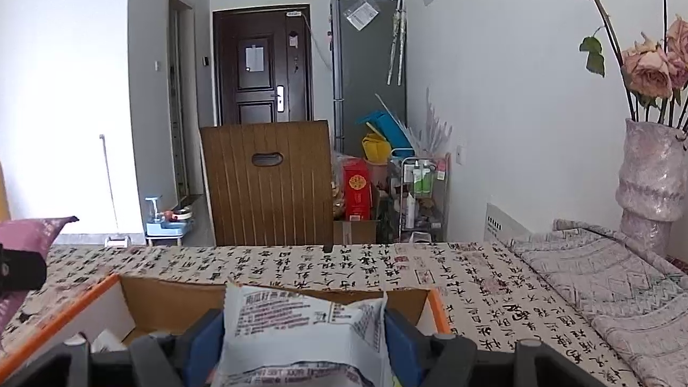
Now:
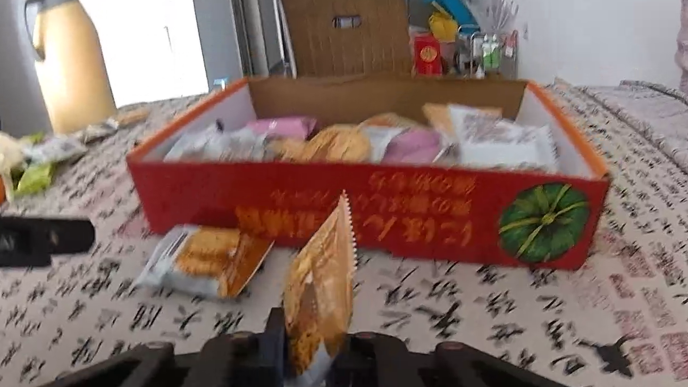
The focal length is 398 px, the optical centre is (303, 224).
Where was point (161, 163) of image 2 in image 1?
out of view
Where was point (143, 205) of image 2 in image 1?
out of view
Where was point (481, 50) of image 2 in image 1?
[412, 176]
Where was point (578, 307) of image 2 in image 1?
out of view
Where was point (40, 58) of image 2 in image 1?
out of view
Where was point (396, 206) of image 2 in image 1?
out of view
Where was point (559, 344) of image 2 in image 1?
out of view
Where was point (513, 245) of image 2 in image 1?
out of view
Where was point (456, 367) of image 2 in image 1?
on the gripper
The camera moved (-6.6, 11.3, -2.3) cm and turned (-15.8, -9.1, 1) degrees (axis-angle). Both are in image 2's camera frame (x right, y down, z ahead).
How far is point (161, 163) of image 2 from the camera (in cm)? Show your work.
Match in image 1: out of view, so can't triangulate
Depth ~ 25.4 cm
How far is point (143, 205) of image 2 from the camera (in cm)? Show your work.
Match in image 1: out of view, so can't triangulate
Depth ~ 28.4 cm
